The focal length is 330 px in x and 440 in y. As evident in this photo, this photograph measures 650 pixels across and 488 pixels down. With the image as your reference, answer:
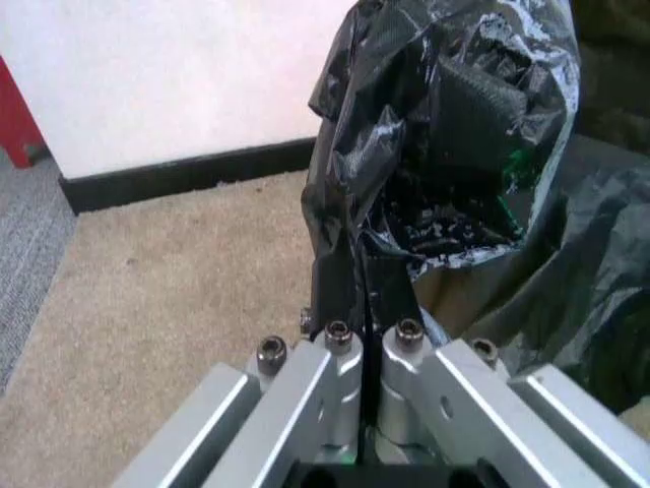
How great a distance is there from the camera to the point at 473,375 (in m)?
0.072

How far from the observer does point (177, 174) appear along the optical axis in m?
0.607

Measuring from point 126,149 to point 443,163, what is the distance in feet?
1.984

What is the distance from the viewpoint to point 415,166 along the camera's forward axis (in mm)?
119

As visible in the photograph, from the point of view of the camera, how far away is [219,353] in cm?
43.7

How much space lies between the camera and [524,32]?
106 mm

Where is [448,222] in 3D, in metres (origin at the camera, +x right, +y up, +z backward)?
(0.046, 0.007, -0.121)

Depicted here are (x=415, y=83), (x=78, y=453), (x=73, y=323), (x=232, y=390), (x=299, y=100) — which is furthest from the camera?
(x=299, y=100)

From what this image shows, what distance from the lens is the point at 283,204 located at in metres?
0.606

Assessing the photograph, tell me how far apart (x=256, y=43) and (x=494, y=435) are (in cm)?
54.9

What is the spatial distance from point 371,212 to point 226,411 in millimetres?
75

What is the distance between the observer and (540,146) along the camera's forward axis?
4.08 inches

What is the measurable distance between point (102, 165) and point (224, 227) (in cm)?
23.4

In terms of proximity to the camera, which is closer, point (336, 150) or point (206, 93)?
point (336, 150)

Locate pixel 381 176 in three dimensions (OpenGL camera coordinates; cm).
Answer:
(2.1, 1.9, -12.0)

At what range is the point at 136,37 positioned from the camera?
48.2 cm

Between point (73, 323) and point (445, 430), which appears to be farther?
point (73, 323)

